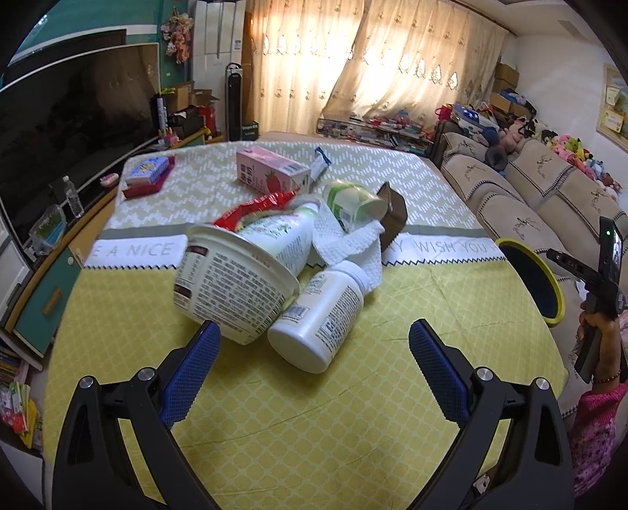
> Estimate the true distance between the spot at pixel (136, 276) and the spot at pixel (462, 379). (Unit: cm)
28.1 cm
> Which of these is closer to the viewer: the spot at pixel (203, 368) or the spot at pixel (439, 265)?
The spot at pixel (203, 368)
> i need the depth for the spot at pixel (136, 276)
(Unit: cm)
21.0 cm
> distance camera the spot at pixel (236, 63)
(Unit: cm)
170.1 cm
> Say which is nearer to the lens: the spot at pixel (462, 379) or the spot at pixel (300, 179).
The spot at pixel (462, 379)
